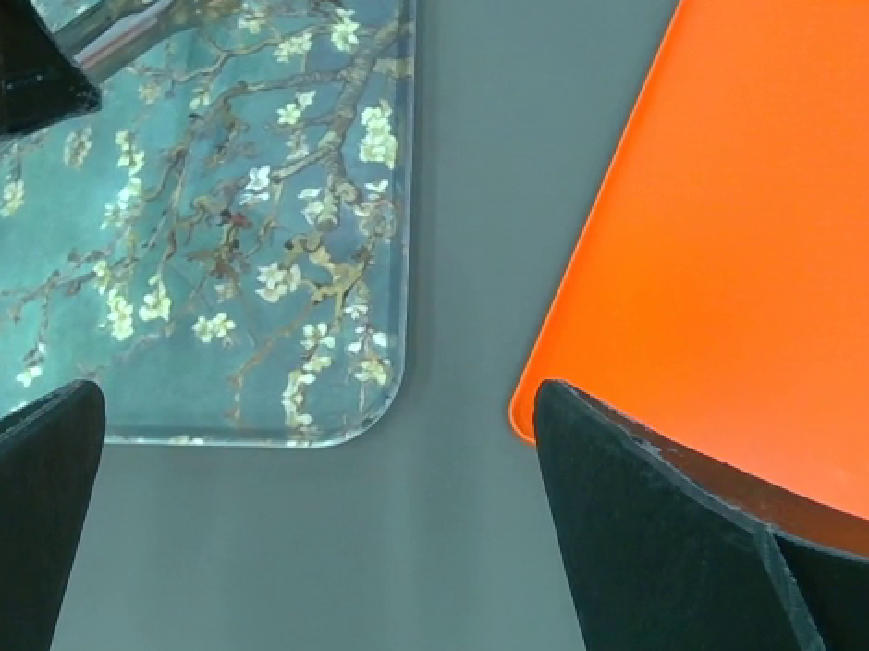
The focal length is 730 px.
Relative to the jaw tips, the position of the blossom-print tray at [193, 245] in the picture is higher.
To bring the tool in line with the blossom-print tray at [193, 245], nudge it left.
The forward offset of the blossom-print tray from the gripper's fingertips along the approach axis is 8.7 inches.
